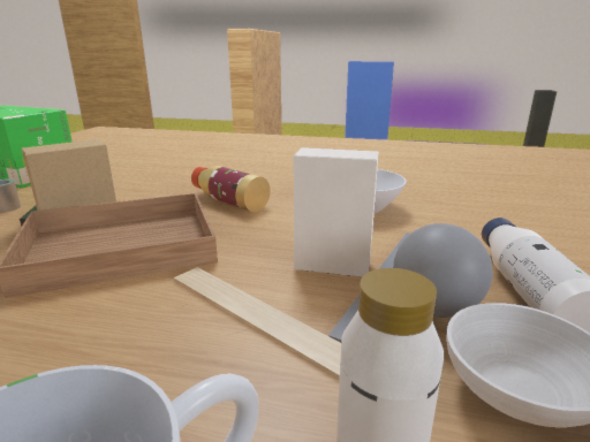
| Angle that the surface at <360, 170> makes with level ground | 90 deg |
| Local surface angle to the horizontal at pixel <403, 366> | 66 deg |
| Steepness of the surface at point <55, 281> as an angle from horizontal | 90 deg |
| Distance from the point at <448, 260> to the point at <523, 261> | 84 millimeters |
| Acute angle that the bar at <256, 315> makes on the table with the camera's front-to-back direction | 49 deg |
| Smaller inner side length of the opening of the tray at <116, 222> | 127 millimeters |
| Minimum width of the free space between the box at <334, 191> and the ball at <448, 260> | 30 millimeters |
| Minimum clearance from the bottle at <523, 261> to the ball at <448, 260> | 28 millimeters |
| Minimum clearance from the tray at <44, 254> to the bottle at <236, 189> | 31 millimeters |
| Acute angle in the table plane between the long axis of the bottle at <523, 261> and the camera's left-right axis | 88 deg |
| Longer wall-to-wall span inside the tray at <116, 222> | 166 millimeters |
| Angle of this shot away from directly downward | 67 deg |
